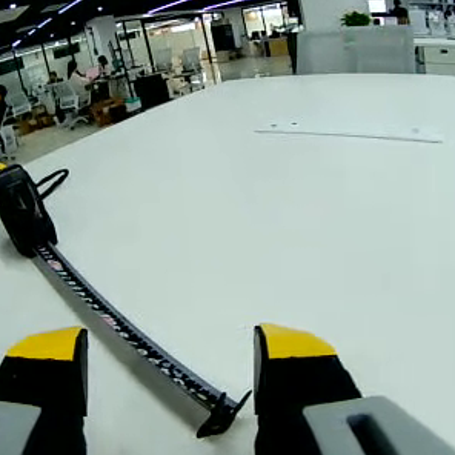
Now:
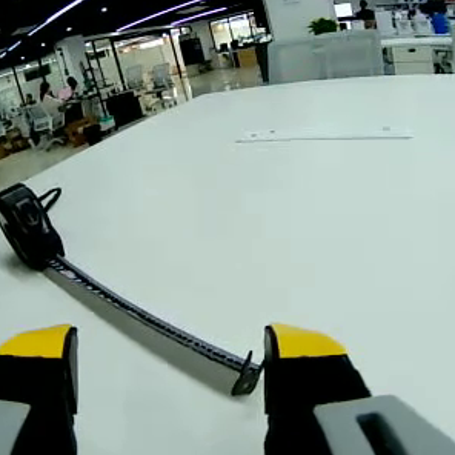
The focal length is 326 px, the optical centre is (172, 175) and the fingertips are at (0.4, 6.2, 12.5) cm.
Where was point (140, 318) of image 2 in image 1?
[115, 325]
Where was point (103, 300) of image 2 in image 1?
[82, 298]
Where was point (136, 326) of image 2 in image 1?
[111, 332]
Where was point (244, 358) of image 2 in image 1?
[220, 392]
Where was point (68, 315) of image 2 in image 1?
[47, 310]
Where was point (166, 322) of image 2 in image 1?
[144, 333]
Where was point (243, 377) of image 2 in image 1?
[214, 417]
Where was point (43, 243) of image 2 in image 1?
[34, 229]
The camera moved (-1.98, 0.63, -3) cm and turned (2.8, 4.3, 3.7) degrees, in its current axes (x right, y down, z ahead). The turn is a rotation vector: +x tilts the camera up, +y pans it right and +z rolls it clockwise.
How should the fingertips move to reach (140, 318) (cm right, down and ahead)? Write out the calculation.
Same point in image 1: (115, 325)
Lens distortion: noticeable, but triangulation still works here
Without the rotation = (115, 325) rotated by (-2.8, -4.3, -3.7) degrees = (98, 352)
Disparity in x = 98 - 140 = -42 px
Pixels from centre = 98 - 172 = -74 px
Depth = (focal length * move right - pixels from centre * move ahead) / disparity = (326 * (-1.98) - (-74) * (-3)) / (-42) = (-645.48 - 222) / (-42) = -867.48 / (-42) = 20.7 cm
Right of the camera ~ -2.2 cm
Down from the camera ~ 9.7 cm
From the fingertips = (right, down, depth) - fingertips = (-2.2, 9.7, 20.7) - (0.4, 6.2, 12.5) = (-2.6, 3.5, 8.2) cm
Between the fingers? no
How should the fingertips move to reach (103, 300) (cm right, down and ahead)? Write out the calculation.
Same point in image 1: (82, 298)
Lens distortion: noticeable, but triangulation still works here
Without the rotation = (82, 298) rotated by (-2.8, -4.3, -3.7) degrees = (62, 326)
Disparity in x = 62 - 103 = -41 px
Pixels from centre = 62 - 172 = -110 px
Depth = (focal length * move right - pixels from centre * move ahead) / disparity = (326 * (-1.98) - (-110) * (-3)) / (-41) = (-645.48 - 330) / (-41) = -975.48 / (-41) = 23.8 cm
Right of the camera ~ -5.4 cm
Down from the camera ~ 9.8 cm
From the fingertips = (right, down, depth) - fingertips = (-5.4, 9.8, 23.8) - (0.4, 6.2, 12.5) = (-5.8, 3.6, 11.3) cm
Between the fingers? no
